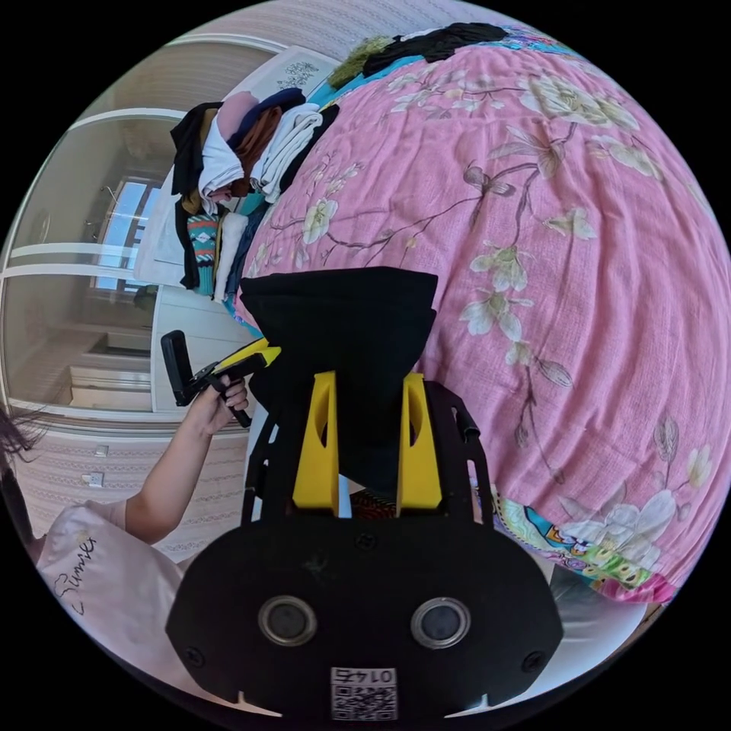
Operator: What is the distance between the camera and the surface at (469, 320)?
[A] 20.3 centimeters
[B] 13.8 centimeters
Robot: B
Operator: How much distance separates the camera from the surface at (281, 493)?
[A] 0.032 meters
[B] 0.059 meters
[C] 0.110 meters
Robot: B
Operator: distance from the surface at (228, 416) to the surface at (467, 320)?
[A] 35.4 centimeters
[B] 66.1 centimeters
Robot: A
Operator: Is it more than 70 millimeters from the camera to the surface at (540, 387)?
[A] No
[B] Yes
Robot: B
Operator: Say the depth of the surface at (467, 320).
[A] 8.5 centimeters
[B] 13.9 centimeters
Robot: B
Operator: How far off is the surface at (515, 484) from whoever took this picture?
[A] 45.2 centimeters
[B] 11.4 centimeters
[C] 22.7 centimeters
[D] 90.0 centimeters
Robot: B
